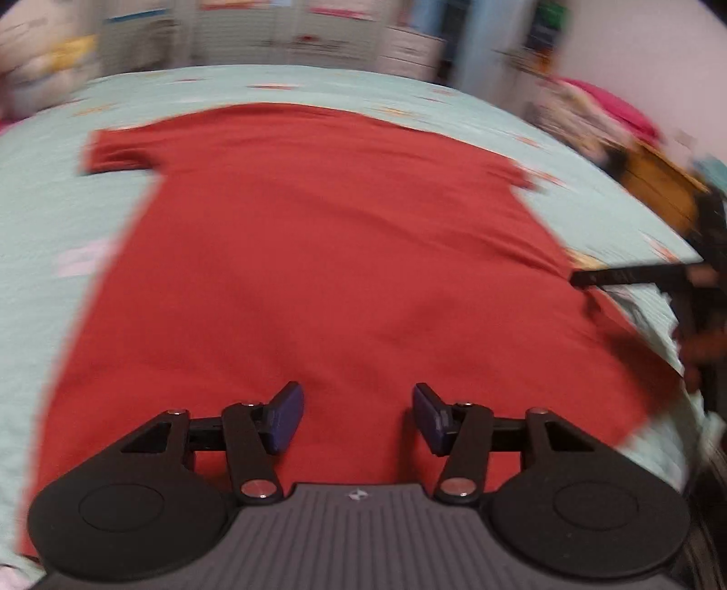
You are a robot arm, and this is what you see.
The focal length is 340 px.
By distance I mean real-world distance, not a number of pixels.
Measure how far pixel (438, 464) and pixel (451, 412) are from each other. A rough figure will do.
That's roughly 5 centimeters.
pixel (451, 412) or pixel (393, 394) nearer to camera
Pixel (451, 412).
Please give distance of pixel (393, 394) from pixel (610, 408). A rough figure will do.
Estimated: 16 centimeters.
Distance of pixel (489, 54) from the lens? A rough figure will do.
Maybe 225 centimeters.
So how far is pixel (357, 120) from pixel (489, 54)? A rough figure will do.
Approximately 288 centimeters.
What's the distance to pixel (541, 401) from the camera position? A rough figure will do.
Approximately 18 centimeters.
